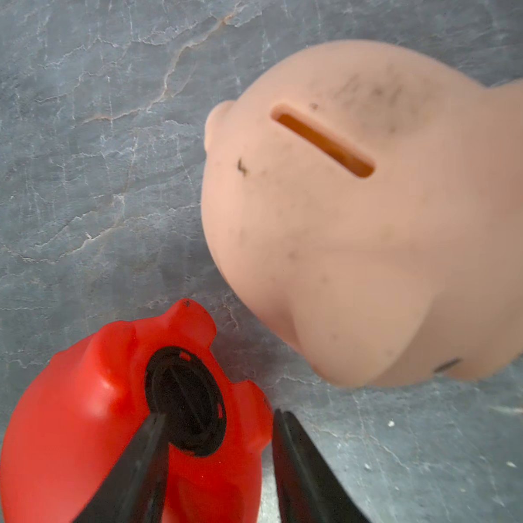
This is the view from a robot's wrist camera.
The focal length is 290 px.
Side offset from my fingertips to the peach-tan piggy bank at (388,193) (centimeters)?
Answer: 3.3 centimeters to the right.
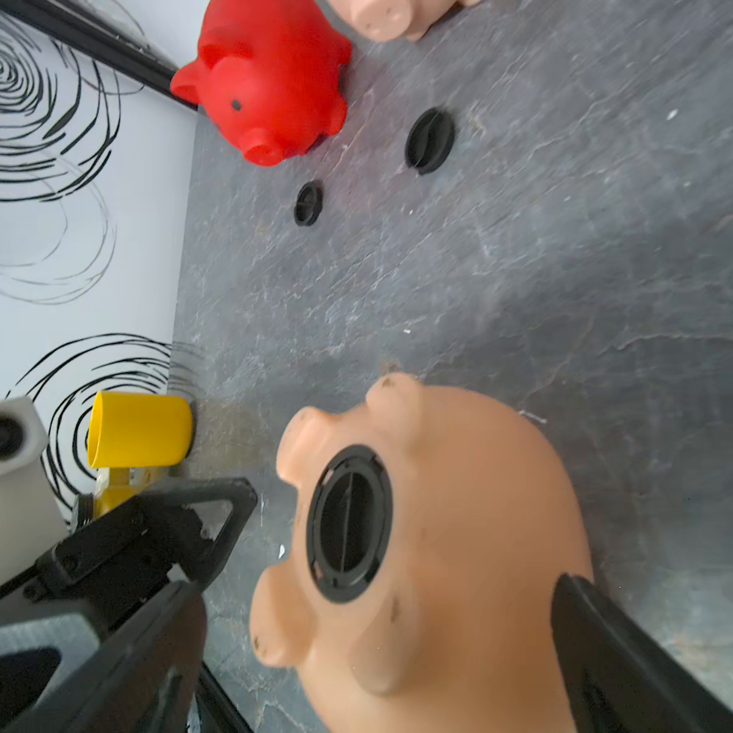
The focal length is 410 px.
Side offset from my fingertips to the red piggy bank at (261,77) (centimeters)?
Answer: 8.6 centimeters to the left.
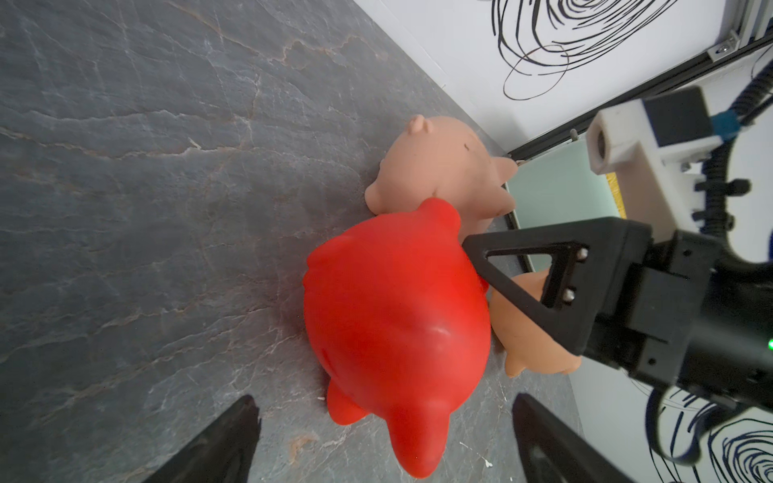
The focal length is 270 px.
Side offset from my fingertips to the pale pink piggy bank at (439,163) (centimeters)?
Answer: 4.2 centimeters to the right.
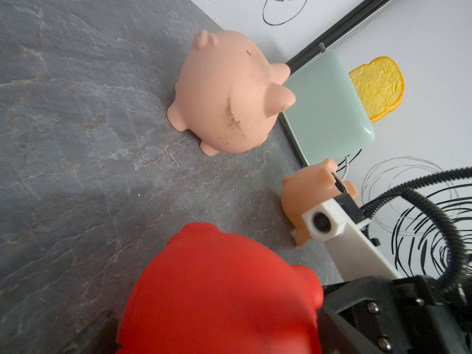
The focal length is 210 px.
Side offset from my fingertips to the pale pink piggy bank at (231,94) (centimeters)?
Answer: 1.4 centimeters to the right.
